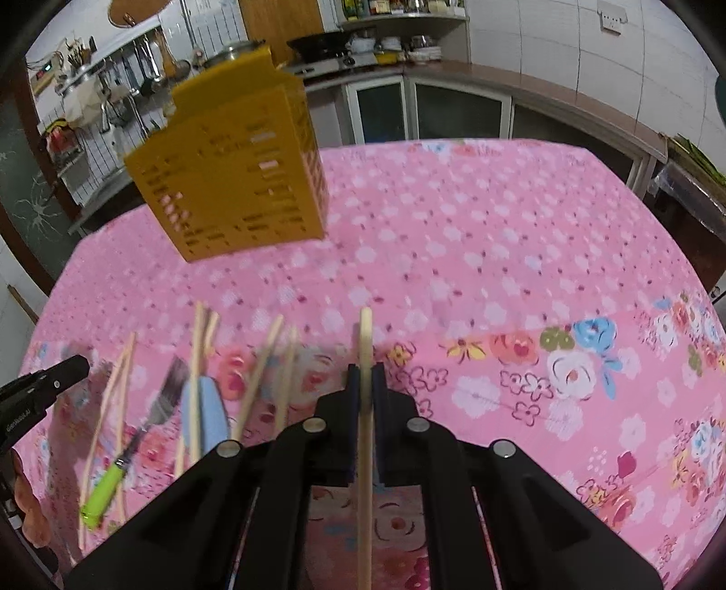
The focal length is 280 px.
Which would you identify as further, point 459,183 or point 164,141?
point 459,183

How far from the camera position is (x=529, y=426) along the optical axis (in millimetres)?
119

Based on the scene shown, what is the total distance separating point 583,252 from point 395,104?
1.219 meters

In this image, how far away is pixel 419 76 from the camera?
899 mm

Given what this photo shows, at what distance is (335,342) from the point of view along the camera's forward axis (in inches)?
6.57

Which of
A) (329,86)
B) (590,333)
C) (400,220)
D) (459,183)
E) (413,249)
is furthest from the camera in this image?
(329,86)

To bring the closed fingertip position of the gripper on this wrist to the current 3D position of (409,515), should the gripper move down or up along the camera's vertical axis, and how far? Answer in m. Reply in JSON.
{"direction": "down", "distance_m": 0.068}

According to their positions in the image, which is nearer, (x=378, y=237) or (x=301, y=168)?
(x=301, y=168)

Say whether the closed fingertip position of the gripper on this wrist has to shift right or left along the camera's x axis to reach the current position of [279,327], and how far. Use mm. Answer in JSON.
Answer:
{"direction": "left", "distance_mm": 56}

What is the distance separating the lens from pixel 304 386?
5.99 inches

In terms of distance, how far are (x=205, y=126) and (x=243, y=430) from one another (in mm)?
198

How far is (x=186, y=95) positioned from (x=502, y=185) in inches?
12.96

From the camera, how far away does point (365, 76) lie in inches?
35.11

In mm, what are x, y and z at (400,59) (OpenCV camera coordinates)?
(197, -1277, 1083)

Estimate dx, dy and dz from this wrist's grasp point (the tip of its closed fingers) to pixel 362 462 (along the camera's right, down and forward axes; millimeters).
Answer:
(-2, 33, -26)

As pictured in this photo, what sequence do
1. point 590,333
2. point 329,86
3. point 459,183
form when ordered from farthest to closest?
point 329,86, point 459,183, point 590,333

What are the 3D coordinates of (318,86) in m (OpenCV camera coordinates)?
(-0.174, -0.809, 0.837)

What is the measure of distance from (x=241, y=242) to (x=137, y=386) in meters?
0.156

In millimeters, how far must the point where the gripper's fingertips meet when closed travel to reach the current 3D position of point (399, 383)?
27

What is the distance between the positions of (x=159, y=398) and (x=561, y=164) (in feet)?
1.656

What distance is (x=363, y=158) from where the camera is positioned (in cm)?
31.1

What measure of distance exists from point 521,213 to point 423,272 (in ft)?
0.409

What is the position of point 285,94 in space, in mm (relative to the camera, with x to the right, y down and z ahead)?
(-50, -128, 137)

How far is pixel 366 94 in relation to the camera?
37.54 inches

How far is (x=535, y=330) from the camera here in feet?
0.498

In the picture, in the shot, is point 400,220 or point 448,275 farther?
point 400,220

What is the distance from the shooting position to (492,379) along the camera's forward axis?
0.139 meters
